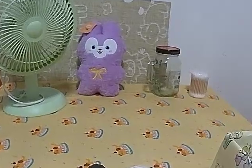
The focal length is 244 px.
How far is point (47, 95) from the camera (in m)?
0.633
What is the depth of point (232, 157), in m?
0.274
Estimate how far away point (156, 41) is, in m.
0.742
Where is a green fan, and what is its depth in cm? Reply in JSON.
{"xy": [28, 43], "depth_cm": 45.7}
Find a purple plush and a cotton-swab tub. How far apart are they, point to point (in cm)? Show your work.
Purple plush: at (101, 63), depth ≈ 66.1 cm
Cotton-swab tub: at (199, 85), depth ≈ 68.1 cm
Difference across the image ≈ 29.8 cm
Depth difference = 68.1 - 66.1 = 2.0 cm
Straight-line distance = √(difference across the image² + depth difference²) = √(29.8² + 2.0²) = 29.9 cm
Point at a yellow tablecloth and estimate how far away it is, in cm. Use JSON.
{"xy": [99, 134], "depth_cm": 49.6}
